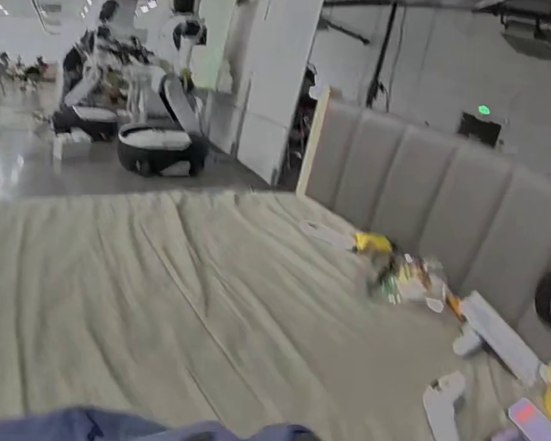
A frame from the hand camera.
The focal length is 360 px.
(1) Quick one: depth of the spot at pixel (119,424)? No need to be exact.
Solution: 11 inches
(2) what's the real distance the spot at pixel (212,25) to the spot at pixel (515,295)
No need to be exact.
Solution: 158 inches
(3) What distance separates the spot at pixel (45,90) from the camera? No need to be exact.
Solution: 211 inches
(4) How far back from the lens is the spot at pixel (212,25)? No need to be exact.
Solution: 146 inches
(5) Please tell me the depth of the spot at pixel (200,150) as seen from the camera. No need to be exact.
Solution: 114 inches
